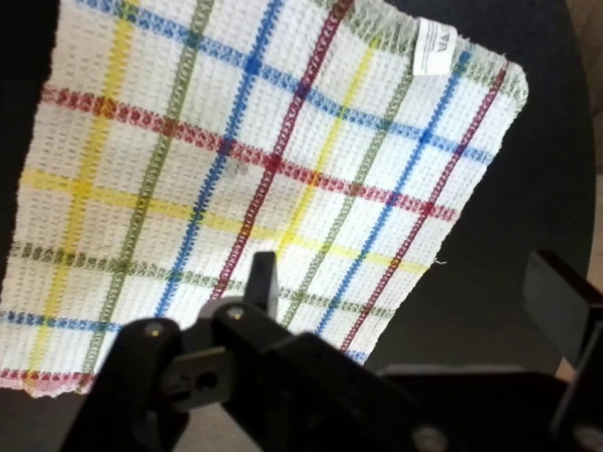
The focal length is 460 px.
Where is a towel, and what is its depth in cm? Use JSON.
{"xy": [165, 189], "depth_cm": 24.2}
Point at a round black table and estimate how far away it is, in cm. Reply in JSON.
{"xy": [532, 176], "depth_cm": 32.6}
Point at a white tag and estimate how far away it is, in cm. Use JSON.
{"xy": [434, 48], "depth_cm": 25.2}
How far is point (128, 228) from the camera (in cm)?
24.7
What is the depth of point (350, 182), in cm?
27.9
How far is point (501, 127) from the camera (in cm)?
29.6
